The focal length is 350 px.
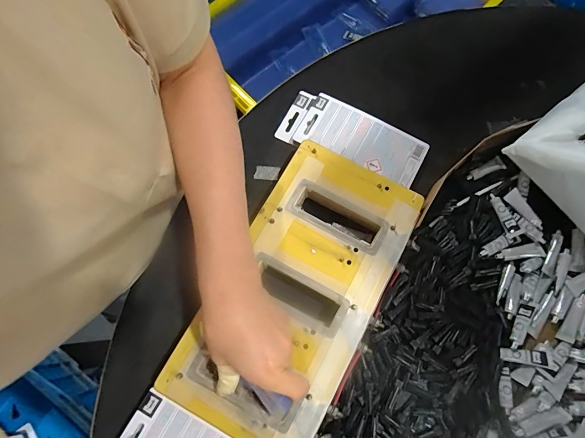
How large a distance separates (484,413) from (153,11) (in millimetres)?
466

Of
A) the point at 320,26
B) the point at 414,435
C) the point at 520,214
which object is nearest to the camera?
the point at 414,435

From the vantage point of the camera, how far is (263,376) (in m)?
0.29

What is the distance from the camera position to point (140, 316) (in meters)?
0.41

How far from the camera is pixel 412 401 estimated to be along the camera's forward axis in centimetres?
36.2

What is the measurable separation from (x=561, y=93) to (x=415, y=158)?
8.50 inches

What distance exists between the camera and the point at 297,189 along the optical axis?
0.41 meters

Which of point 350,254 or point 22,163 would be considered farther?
point 350,254

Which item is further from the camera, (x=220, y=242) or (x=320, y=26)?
(x=320, y=26)

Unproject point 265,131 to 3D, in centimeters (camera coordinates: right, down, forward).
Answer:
(-3.4, -11.7, 46.9)

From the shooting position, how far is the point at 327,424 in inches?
14.22

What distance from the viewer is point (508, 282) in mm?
386

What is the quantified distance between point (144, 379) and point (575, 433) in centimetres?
45.3

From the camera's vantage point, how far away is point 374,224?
391mm

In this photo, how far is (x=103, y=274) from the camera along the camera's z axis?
0.34 meters

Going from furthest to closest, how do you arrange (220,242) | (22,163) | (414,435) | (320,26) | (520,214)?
(320,26) > (520,214) > (414,435) > (220,242) > (22,163)

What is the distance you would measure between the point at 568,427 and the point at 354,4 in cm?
78.7

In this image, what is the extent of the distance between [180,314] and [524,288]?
15.58 inches

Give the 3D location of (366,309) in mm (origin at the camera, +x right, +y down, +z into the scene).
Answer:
(80, 97, 364)

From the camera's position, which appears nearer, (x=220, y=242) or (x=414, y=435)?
(x=220, y=242)

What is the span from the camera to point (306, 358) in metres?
0.35

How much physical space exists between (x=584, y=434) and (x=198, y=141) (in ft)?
1.54

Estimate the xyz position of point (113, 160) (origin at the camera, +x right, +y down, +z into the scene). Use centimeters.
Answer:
(-11.4, -3.8, 23.8)
